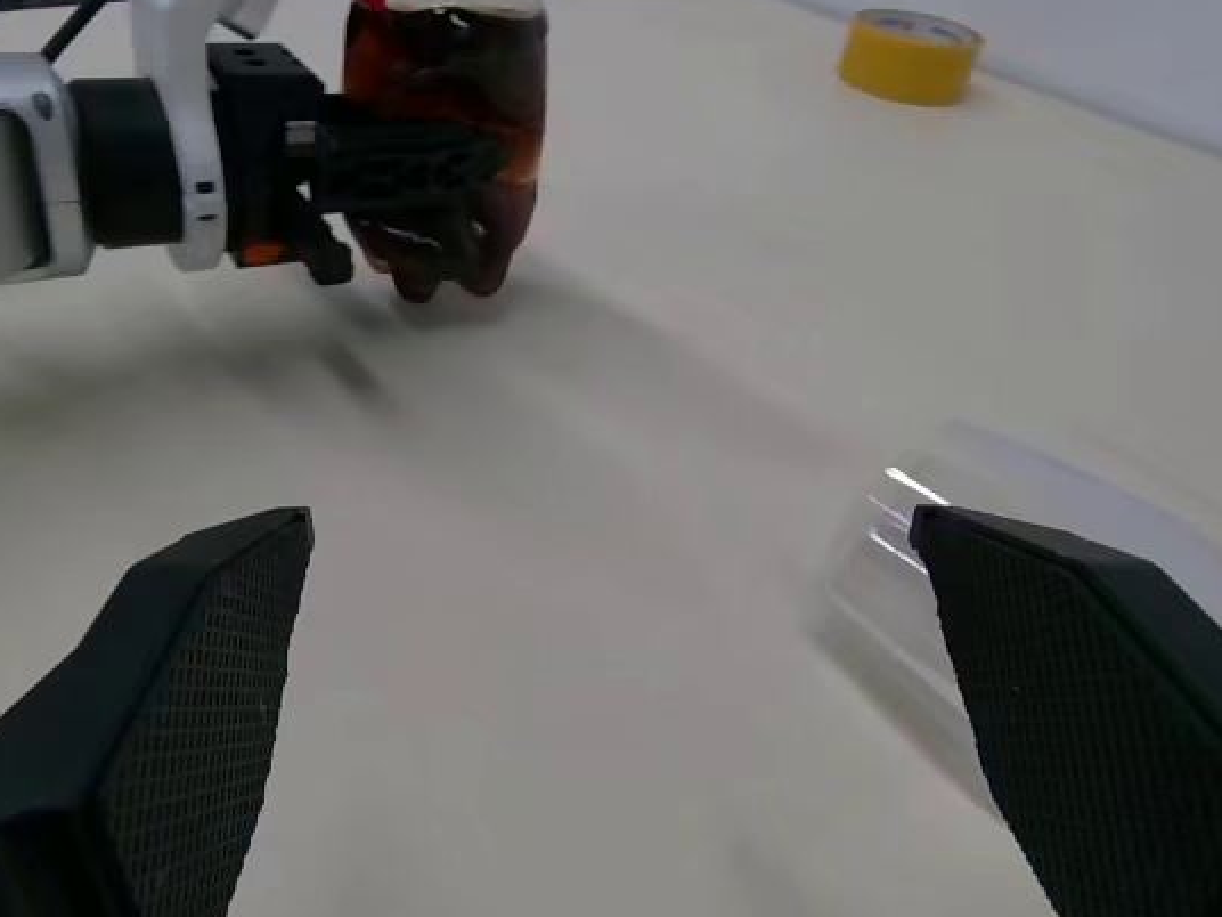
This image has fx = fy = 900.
Q1. In a depth image where larger numbers mean farther from the camera, which would have the smaller value, the yellow cap at <906, 55> or the bottle at <450, 26>?
A: the bottle B: the yellow cap
A1. A

Q2. If the image were rotated 90 degrees counterclockwise, would the bottle at <450, 26> be above or below the yellow cap at <906, 55>?
A: above B: below
A2. B

Q3. With x increasing toward the image's left edge, which of the yellow cap at <906, 55> or the bottle at <450, 26> has the smaller x?
A: the yellow cap B: the bottle
A3. A

Q4. Using a camera frame where z increases straight out from the lens, is the z value of the yellow cap at <906, 55> larger than that of the bottle at <450, 26>?
A: no B: yes
A4. B

